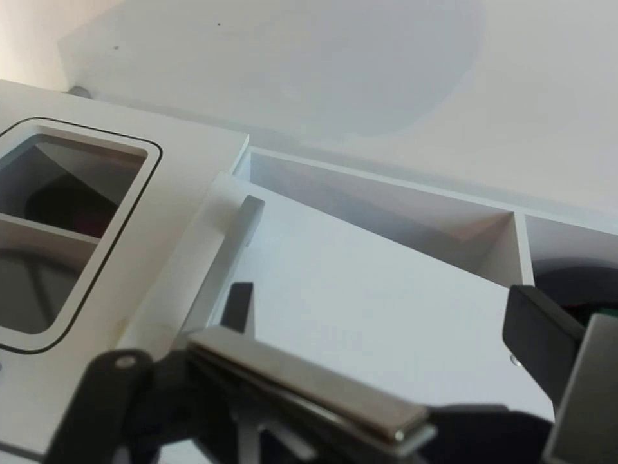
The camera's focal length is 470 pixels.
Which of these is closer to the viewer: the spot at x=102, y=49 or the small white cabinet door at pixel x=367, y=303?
The small white cabinet door at pixel x=367, y=303 sits closer.

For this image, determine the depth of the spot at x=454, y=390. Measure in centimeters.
Somewhere near 26.8 centimeters.

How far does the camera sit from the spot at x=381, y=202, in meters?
I'd estimate 0.438 meters.

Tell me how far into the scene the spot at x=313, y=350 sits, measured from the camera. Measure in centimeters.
It's roughly 25.2 centimeters from the lens.

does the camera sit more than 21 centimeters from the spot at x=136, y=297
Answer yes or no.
Yes.

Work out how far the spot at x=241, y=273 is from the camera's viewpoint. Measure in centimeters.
Looks like 26.6 centimeters.

